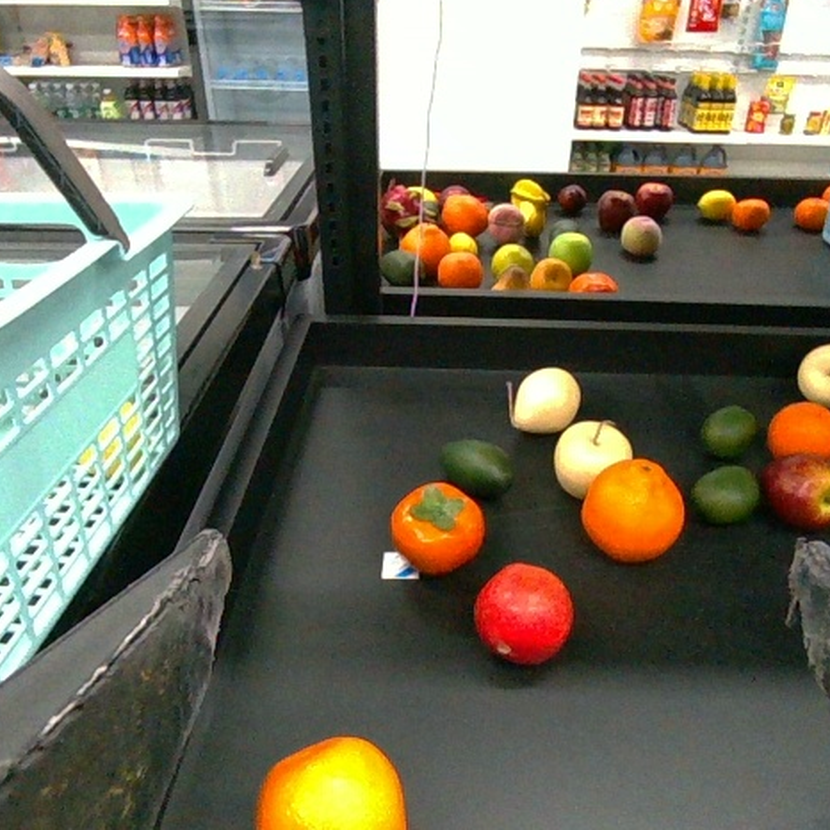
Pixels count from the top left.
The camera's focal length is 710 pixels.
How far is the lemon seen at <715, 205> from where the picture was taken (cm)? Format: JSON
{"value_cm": 168.1}
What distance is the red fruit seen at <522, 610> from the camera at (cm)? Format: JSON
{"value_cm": 56.8}
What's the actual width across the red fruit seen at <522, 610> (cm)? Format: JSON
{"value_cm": 8.2}
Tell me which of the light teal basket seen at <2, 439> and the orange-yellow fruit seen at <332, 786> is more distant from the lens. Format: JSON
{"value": "orange-yellow fruit"}
